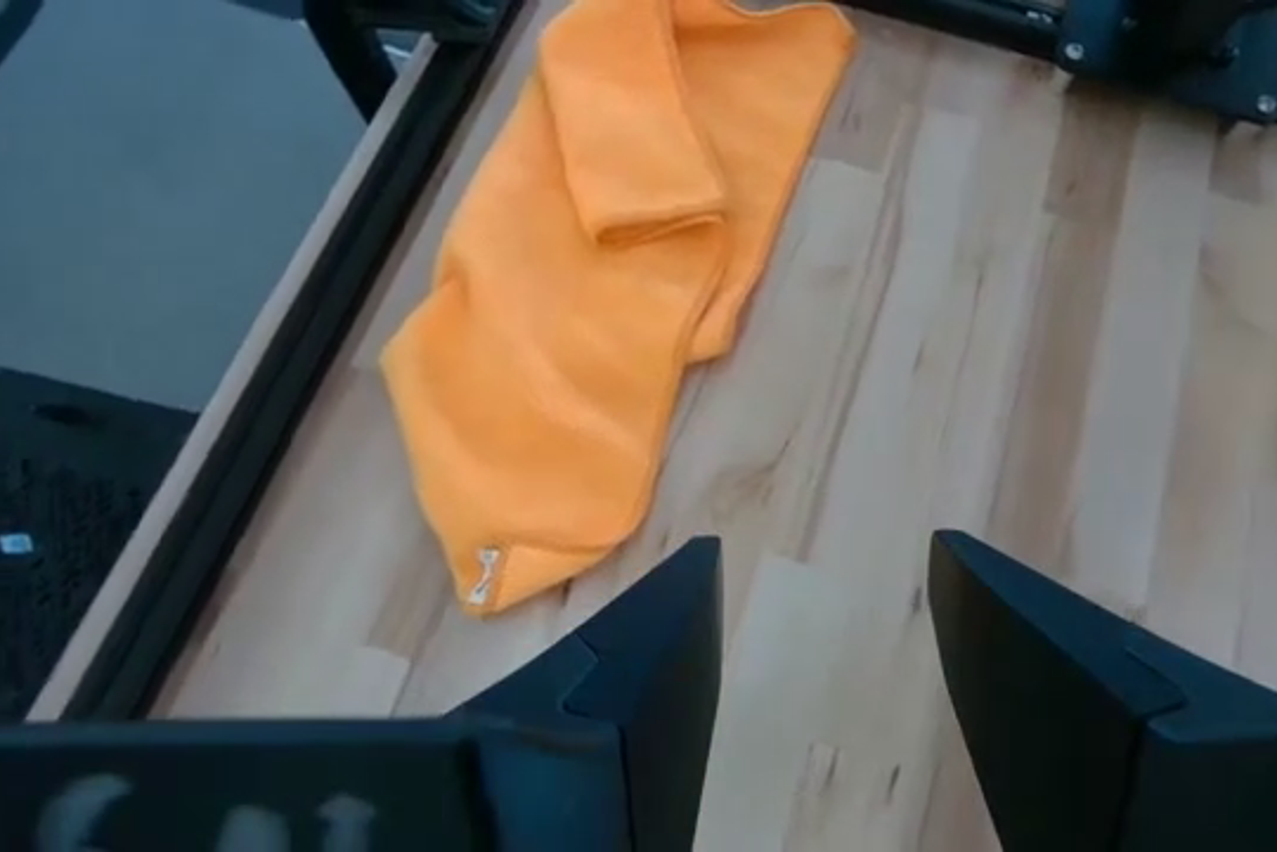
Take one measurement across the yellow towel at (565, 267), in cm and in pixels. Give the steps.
Real size ≈ 14.5 cm
Opposite edges: (456, 213), (727, 347)
Apparent size = √((727 − 456)² + (347 − 213)²) = 302 px
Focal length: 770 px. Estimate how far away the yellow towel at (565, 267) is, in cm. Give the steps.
Distance = focal length × real size ÷ apparent size = 770 × 14.5 ÷ 302 = 37.0 cm
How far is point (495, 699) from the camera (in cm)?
6.2
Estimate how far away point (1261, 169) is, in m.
0.426
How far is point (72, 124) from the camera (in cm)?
135.8
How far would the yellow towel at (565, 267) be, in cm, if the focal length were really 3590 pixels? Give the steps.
Distance = focal length × real size ÷ apparent size = 3590 × 14.5 ÷ 302 = 172.4 cm
